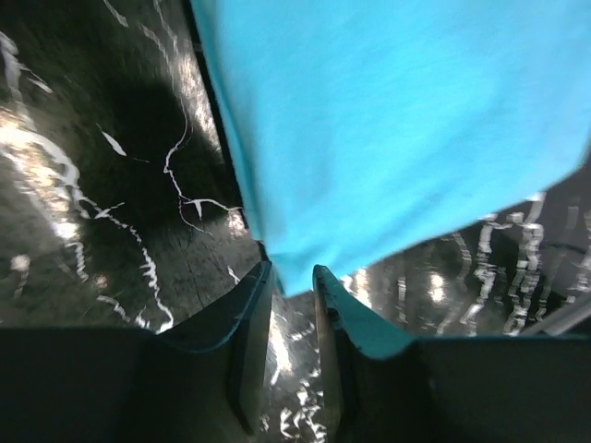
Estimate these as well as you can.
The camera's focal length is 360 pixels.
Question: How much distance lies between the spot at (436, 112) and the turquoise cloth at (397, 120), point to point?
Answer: It comes to 1.9 cm.

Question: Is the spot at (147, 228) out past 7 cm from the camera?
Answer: Yes

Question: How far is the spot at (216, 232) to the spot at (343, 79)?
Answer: I'd say 8.7 cm.

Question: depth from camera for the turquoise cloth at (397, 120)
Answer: Estimated at 15.2 cm.

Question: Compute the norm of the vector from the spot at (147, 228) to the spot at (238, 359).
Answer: roughly 9.9 cm

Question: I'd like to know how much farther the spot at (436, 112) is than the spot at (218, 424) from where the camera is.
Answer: The gap is 8.8 cm.

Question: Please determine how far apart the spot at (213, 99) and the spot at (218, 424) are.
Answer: About 11.7 cm, straight-line.

